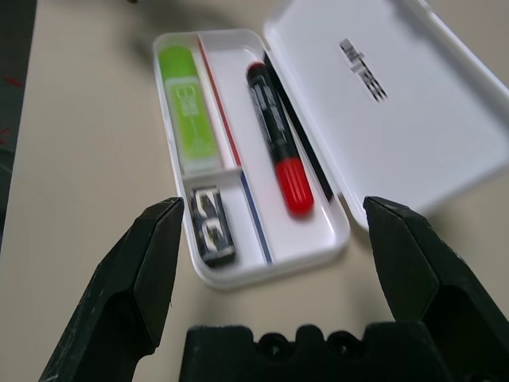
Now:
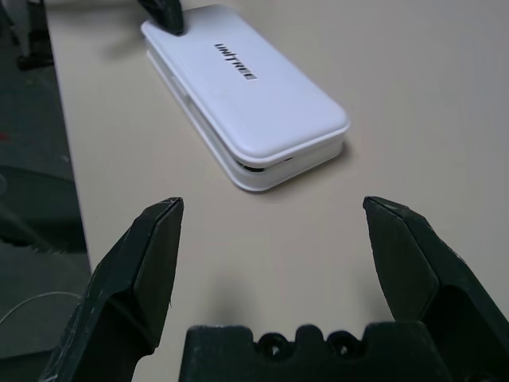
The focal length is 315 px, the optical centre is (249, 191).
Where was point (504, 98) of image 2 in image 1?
out of view
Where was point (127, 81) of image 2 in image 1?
[105, 97]
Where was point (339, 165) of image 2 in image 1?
[329, 271]
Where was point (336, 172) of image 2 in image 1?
[323, 281]
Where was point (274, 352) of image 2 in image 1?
on the gripper
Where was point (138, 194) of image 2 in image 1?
[71, 267]
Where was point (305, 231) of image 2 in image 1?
hidden
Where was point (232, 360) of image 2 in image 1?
on the gripper
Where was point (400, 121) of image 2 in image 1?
hidden
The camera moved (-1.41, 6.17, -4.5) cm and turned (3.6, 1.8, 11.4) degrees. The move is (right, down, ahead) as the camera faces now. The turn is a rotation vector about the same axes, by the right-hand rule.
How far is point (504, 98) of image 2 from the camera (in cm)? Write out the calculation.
In image 1: out of view, so can't triangulate
Depth by eye ≈ 25.8 cm
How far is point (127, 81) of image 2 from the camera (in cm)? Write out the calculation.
In image 1: (105, 97)
Lens distortion: small
Corrected for the turn = (105, 97) rotated by (-3.6, -1.8, -11.4) degrees = (81, 148)
Parallax in y = 148 - 81 = 67 px
Pixels from centre = 148 - 191 = -43 px
Depth = (focal length × move down - pixels from centre × move ahead) / parallax = (315 × 6.17 - (-43) × (-4.5)) / 67 = (1943.55 - 193.5) / 67 = 1750.05 / 67 = 26.1 cm
